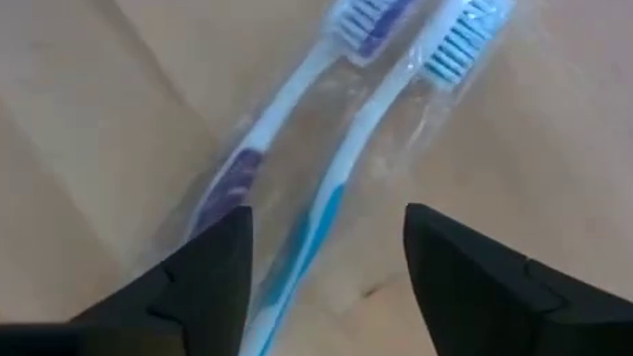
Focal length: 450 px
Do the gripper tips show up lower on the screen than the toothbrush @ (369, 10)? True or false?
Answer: true
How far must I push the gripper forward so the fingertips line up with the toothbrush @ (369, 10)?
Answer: 2.9 cm
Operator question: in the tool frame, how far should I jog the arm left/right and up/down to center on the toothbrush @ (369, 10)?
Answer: right: 0.9 cm and up: 4.9 cm
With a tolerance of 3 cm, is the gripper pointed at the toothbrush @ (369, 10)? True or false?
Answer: false
